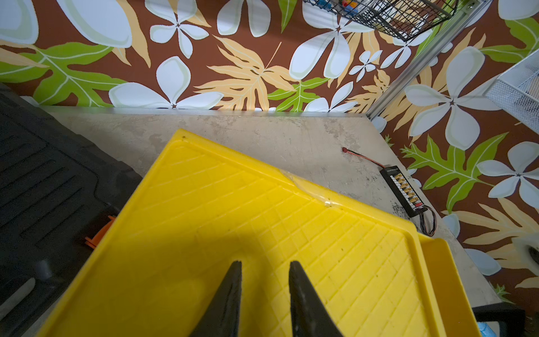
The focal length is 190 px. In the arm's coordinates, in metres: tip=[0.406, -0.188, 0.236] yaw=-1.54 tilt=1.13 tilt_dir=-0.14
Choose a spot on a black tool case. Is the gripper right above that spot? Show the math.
Black tool case: at (66, 185)
Going straight down, the gripper lands at: (264, 274)
Offset right in the image ≈ -0.187 m
Offset up in the image ≈ 0.094 m
Image right, in the arm's axes = (cos(yaw), sin(yaw)) = (cos(-1.54), sin(-1.54)) = (0.031, -1.000)
Image up, in the arm's axes = (-sin(yaw), cos(yaw)) = (1.000, 0.031)
Move = offset right × image right + offset up × image up = -0.187 × (0.031, -1.000) + 0.094 × (1.000, 0.031) = (0.088, 0.190) m
New position = tip + move = (0.406, -0.188) + (0.088, 0.190) = (0.494, 0.002) m
Length of the move = √(0.088² + 0.190²) = 0.209 m
Lined up (within 0.02 m)? 0.209 ≥ 0.02, so no
